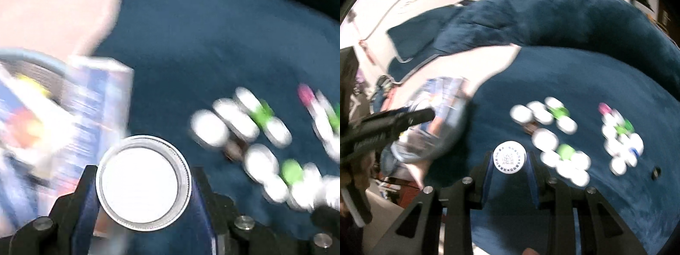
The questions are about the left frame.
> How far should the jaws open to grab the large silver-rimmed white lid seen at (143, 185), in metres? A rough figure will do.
That'd be about 0.04 metres.
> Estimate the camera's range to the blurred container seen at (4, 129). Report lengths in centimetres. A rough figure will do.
Depth: 19 centimetres.
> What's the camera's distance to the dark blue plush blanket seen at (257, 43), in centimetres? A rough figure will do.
46 centimetres or so.
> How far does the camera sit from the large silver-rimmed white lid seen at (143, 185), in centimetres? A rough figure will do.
Close to 11 centimetres.
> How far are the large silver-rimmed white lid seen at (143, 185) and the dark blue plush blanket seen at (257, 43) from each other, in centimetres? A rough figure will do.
roughly 43 centimetres
